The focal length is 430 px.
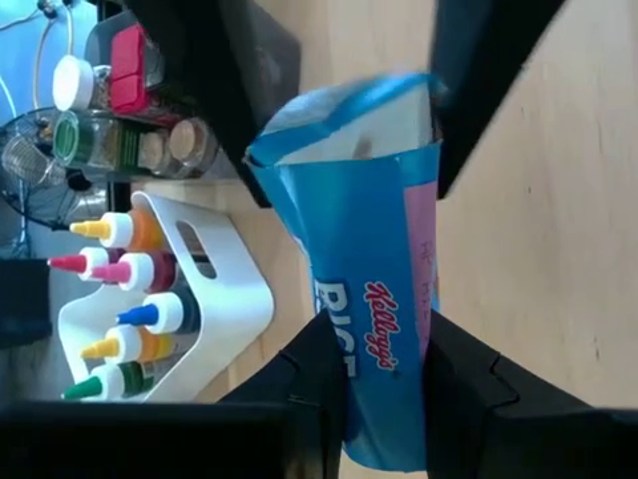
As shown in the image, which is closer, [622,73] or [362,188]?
[362,188]

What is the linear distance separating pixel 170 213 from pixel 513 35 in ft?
1.000

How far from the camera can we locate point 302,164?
0.239 feet

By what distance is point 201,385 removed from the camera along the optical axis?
0.397m

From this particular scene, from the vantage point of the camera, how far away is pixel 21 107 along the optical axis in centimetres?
281.4

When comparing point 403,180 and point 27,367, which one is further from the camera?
point 27,367

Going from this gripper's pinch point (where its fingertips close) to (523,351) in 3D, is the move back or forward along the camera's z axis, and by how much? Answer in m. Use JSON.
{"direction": "forward", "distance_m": 0.135}

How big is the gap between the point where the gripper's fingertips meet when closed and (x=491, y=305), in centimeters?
17.3

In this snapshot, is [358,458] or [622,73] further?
[622,73]

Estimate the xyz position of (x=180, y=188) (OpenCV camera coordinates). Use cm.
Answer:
(-14.1, -5.2, 44.4)

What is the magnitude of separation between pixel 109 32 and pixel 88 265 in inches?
7.86

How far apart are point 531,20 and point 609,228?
0.192m

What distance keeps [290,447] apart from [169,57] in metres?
0.066

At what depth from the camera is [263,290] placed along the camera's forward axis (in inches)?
13.96

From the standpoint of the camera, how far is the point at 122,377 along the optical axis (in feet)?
1.114

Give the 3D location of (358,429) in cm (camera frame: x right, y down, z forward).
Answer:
(0.8, 3.7, 8.4)

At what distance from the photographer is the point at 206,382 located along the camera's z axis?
40.2 cm

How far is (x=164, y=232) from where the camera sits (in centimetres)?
34.9

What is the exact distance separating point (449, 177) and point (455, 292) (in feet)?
0.621

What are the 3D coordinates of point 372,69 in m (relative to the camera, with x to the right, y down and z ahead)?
(0.039, -0.122, 0.309)

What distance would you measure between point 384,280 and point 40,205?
1973 mm

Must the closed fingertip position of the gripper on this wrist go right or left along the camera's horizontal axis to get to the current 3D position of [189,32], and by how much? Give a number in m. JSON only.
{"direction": "left", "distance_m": 0.035}

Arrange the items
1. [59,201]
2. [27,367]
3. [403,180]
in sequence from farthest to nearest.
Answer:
[27,367]
[59,201]
[403,180]

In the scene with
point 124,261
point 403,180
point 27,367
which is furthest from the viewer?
point 27,367

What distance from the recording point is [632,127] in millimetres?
215

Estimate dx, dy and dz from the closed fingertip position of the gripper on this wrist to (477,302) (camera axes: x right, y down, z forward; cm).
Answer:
(8.4, 1.9, 15.2)

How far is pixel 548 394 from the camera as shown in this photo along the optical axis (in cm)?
6.0
